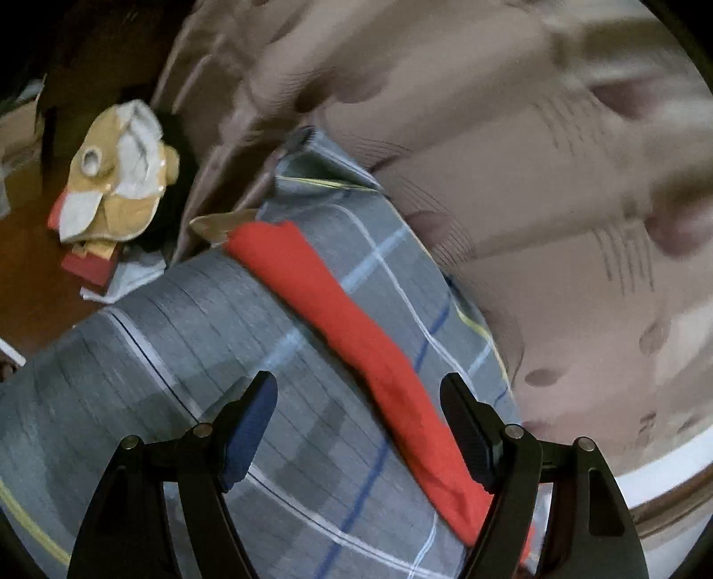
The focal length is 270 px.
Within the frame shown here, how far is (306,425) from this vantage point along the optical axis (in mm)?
143

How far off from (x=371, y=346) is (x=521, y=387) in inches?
15.90

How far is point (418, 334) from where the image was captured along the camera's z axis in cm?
27.2

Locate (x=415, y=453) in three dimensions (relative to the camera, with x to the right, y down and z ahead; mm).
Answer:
(43, 113, 179)

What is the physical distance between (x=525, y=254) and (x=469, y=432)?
11.78 inches

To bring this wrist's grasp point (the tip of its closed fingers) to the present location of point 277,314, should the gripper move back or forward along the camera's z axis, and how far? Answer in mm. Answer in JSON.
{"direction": "forward", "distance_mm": 26}

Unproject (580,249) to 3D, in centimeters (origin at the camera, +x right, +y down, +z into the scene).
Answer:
(27.5, -6.3, 25.1)

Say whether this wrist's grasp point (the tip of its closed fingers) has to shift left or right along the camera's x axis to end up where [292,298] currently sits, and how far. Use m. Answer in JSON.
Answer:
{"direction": "left", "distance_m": 0.037}

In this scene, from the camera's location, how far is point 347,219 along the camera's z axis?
25.6 cm

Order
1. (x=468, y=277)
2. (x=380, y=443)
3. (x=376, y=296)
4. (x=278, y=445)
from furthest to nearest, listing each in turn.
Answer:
1. (x=468, y=277)
2. (x=376, y=296)
3. (x=380, y=443)
4. (x=278, y=445)

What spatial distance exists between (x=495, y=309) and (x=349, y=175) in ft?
0.902

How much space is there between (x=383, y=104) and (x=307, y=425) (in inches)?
12.52

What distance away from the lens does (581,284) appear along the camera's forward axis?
0.274m

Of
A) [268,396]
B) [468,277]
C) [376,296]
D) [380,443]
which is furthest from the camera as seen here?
[468,277]

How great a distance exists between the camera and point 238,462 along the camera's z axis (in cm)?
6.9

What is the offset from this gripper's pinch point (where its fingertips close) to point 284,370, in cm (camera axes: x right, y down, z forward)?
(-4.0, 0.4, 1.6)

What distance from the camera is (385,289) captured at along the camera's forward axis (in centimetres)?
25.7

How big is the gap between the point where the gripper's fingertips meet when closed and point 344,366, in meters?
0.053

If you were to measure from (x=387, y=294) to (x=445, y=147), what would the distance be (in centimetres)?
18.7

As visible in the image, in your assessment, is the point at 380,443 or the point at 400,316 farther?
the point at 400,316

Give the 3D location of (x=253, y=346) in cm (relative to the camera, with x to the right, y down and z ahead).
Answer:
(-5.5, 2.4, 13.7)

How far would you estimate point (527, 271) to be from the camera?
31.0 cm

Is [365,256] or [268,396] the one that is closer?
[268,396]

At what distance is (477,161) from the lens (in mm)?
263

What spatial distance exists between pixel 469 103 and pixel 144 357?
34.6 centimetres

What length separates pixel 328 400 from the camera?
162 mm

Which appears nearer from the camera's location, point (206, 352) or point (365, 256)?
point (206, 352)
